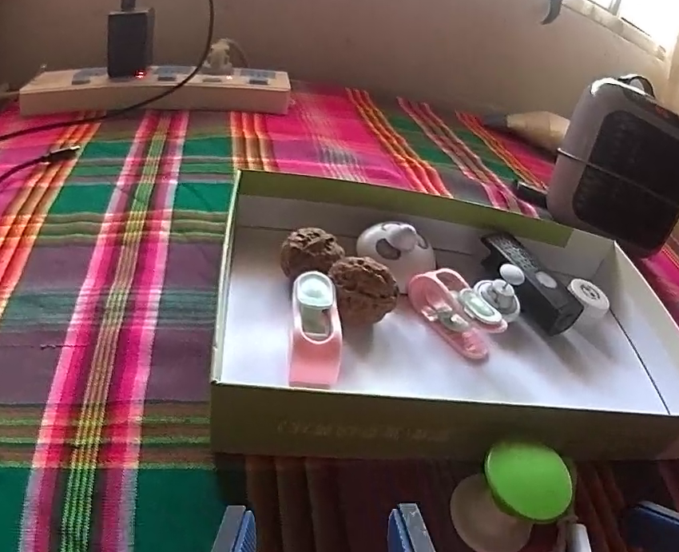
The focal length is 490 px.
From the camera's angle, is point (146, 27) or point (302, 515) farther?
point (146, 27)

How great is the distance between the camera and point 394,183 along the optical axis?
1.164ft

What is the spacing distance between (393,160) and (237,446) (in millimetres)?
299

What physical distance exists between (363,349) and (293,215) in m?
0.091

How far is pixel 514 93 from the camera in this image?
0.621 metres

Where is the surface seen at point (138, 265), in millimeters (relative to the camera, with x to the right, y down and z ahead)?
(-97, -8, 227)

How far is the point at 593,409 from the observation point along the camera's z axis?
0.516ft

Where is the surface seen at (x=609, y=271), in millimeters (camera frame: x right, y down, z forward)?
(177, -12, 292)

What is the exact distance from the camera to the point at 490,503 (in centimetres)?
15.6

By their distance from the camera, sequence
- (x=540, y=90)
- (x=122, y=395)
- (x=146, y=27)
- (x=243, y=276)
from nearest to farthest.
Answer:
(x=122, y=395)
(x=243, y=276)
(x=146, y=27)
(x=540, y=90)

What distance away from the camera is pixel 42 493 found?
0.127m

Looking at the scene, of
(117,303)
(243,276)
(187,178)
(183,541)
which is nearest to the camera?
(183,541)

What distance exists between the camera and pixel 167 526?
5.09 inches

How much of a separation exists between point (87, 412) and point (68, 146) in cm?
25.5

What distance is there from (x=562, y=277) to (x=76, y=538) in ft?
0.995

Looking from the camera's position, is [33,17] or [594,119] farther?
[33,17]

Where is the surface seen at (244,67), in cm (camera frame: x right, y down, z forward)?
(-10.2, -24.1, 51.7)

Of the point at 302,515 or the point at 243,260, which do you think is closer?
the point at 302,515

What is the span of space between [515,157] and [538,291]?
308mm

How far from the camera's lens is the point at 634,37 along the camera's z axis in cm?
59.2

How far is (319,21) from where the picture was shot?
53.9cm

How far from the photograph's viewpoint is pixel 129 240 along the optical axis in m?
0.240

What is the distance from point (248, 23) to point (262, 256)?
41.2cm
